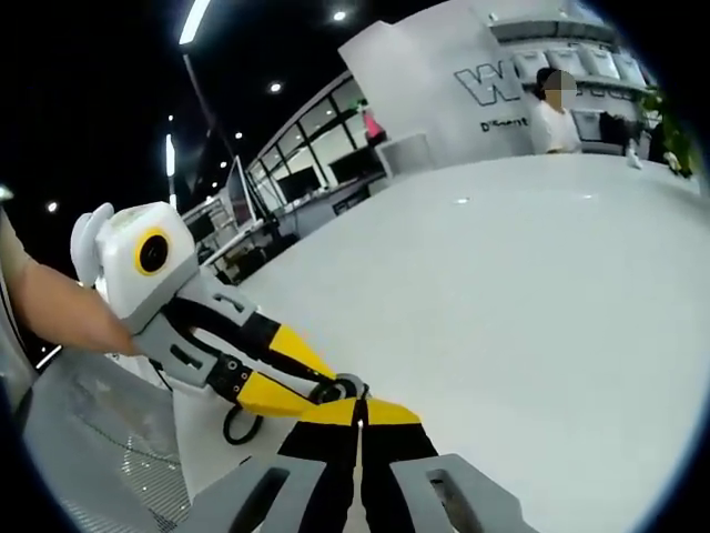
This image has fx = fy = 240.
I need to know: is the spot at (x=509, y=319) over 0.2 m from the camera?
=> no
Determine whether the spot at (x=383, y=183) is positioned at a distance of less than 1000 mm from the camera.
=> no
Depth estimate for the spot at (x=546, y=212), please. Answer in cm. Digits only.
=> 25.0
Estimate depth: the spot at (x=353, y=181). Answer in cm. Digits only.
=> 214.5
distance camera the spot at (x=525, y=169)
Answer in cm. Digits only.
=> 49.0
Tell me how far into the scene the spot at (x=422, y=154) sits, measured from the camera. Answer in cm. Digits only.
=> 151.0
